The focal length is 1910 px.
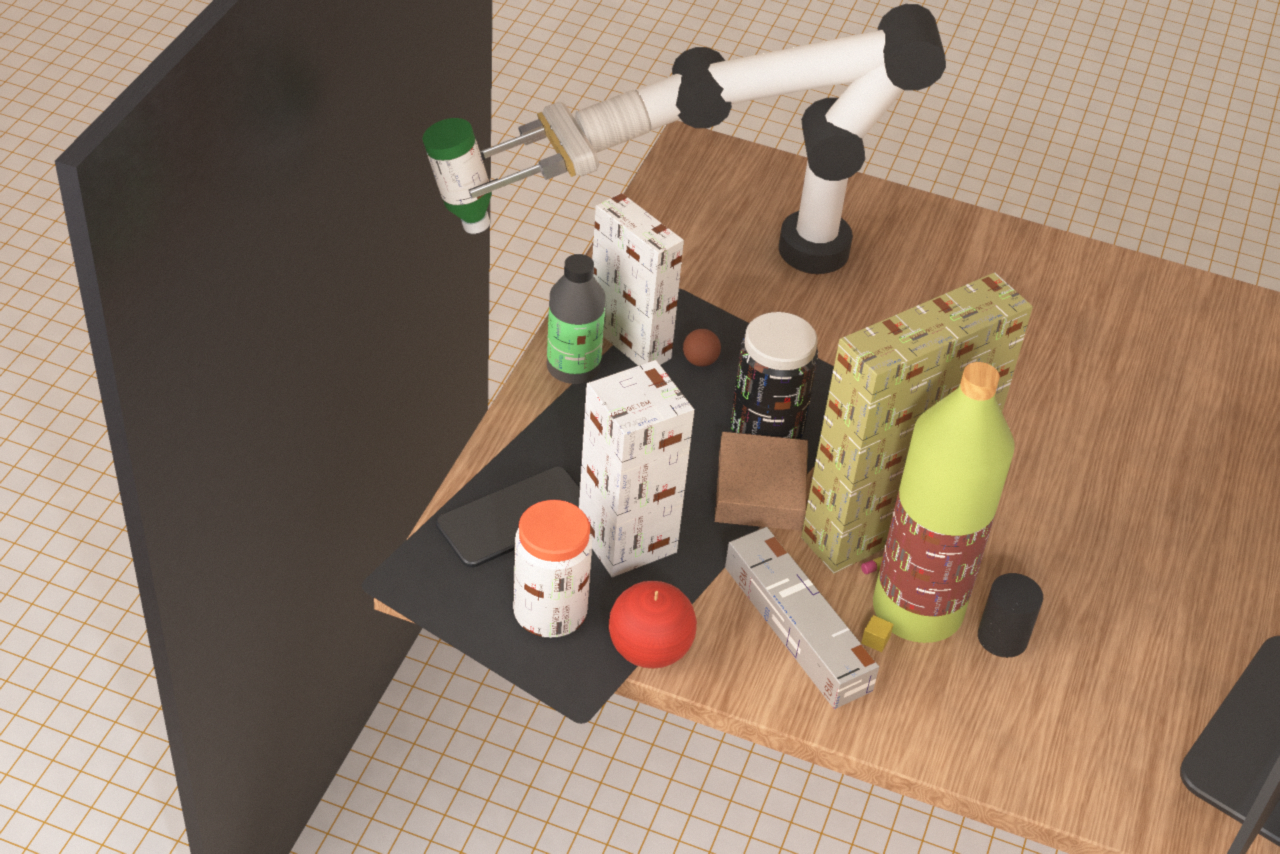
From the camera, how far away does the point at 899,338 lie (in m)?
1.687

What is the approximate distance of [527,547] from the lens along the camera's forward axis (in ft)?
5.554

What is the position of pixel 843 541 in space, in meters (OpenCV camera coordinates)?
(0.193, 0.109, 1.816)

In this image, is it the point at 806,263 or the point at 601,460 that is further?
the point at 806,263

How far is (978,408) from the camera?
1611mm

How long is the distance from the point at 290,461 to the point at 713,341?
51.0 centimetres

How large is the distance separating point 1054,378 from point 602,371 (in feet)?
1.597

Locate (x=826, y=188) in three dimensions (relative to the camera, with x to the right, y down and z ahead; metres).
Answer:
(0.202, -0.259, 2.078)

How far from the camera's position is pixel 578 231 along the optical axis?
351.3 cm

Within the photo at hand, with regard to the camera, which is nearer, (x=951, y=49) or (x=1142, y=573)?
(x=1142, y=573)

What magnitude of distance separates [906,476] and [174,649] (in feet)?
2.672

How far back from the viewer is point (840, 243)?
7.008ft

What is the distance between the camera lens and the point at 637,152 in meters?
3.685

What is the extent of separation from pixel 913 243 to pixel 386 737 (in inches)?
42.32

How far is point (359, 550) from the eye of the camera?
2.478m

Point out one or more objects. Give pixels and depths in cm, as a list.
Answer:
- jar [775,377]: 187.2 cm
- bottle [945,510]: 166.5 cm

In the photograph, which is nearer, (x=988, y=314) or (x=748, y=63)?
(x=988, y=314)

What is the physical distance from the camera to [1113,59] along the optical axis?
4006mm
